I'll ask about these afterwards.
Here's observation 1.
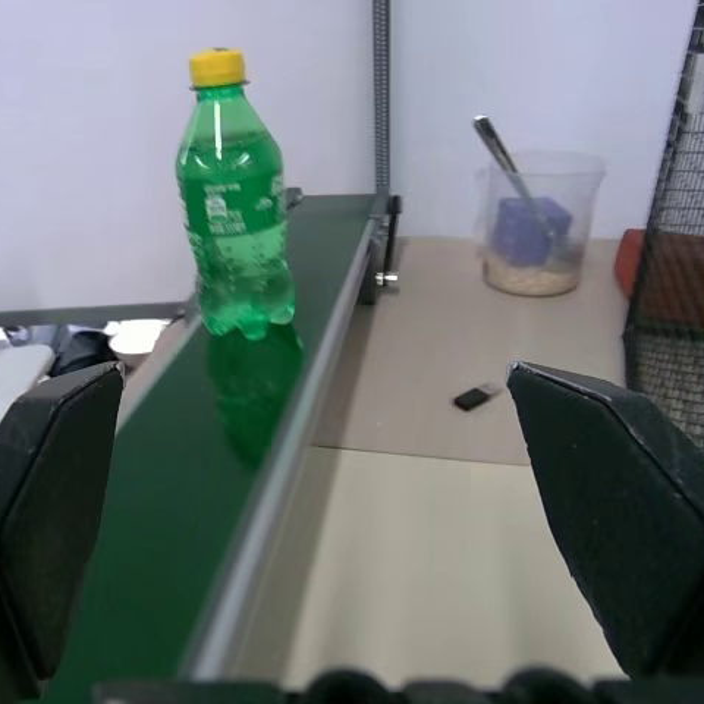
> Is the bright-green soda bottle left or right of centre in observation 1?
Left.
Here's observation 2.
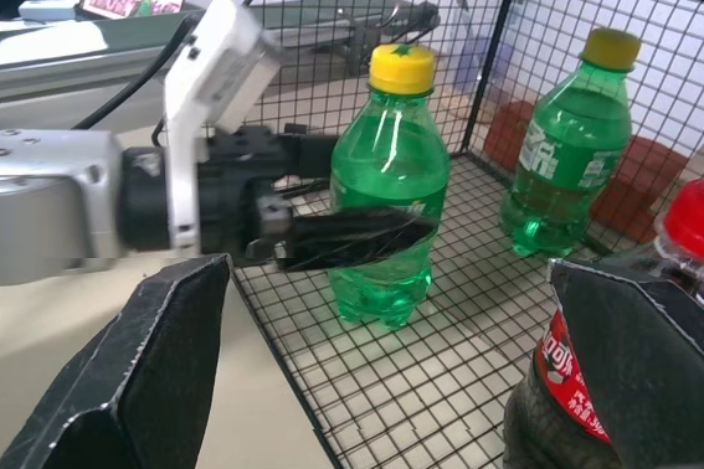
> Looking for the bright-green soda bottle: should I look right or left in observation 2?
Right.
